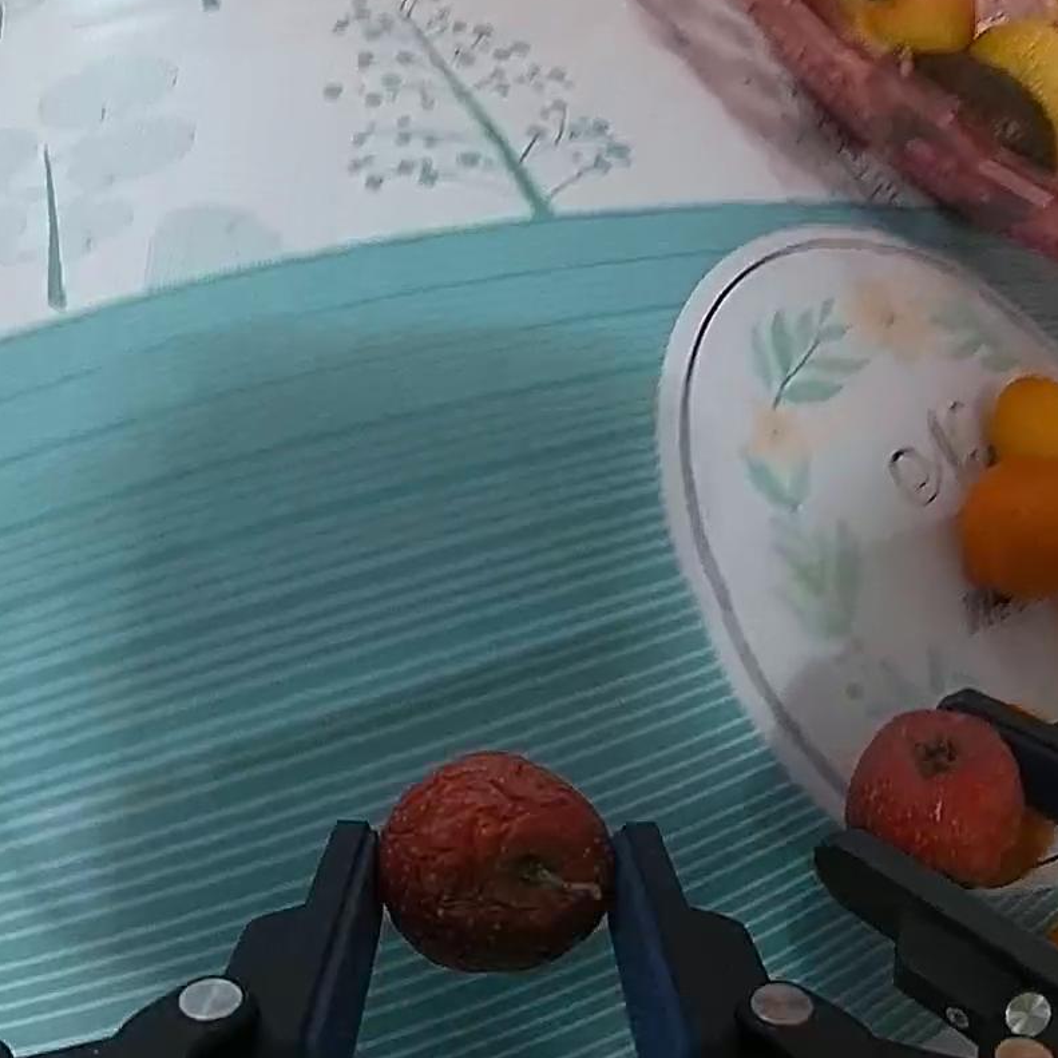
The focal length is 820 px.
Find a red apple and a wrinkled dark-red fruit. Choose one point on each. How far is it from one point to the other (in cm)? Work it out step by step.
Red apple: pixel (936, 781), depth ≈ 11.7 cm
Wrinkled dark-red fruit: pixel (498, 859), depth ≈ 10.7 cm
Difference across the image ≈ 7.1 cm
Depth difference = 11.7 − 10.7 = 1.0 cm
Distance = √(difference across the image² + depth difference²) = √(7.1² + 1.0²) = 7.2 cm
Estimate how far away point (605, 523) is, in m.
0.177
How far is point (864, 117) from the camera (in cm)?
18.9
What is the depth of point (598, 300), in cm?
19.4
